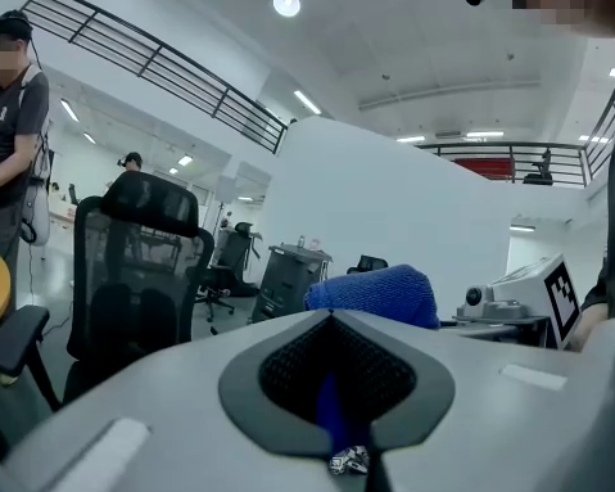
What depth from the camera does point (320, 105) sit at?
426.8 centimetres

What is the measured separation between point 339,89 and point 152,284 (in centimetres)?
602.9

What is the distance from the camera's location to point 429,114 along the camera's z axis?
4.214 m

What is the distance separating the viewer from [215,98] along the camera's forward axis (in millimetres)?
2868

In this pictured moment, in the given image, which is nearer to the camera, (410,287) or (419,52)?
(410,287)

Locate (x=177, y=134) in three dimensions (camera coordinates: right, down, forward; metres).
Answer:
(-2.388, -1.904, 2.824)

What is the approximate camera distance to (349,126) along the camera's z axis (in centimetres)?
270.3

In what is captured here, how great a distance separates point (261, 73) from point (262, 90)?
39.2 centimetres

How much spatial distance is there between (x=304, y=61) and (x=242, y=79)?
66.82 inches

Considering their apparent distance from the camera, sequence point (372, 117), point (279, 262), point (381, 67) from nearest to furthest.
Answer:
point (279, 262) → point (381, 67) → point (372, 117)

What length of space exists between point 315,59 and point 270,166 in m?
3.110

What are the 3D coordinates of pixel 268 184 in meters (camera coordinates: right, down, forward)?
(-0.872, -1.349, 4.137)

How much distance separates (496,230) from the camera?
1.356m

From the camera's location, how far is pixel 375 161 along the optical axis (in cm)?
229.1

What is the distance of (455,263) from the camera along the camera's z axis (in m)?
1.587

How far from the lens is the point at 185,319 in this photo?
2.321ft

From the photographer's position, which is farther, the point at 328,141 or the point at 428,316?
the point at 328,141

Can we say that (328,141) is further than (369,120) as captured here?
No

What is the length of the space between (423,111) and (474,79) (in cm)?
172.0

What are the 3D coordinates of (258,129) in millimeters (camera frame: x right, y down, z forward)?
(-1109, -2486, 3699)

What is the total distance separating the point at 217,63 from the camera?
2.634 m

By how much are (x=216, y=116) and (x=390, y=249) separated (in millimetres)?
3756

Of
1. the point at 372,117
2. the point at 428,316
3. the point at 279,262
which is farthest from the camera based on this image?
the point at 372,117
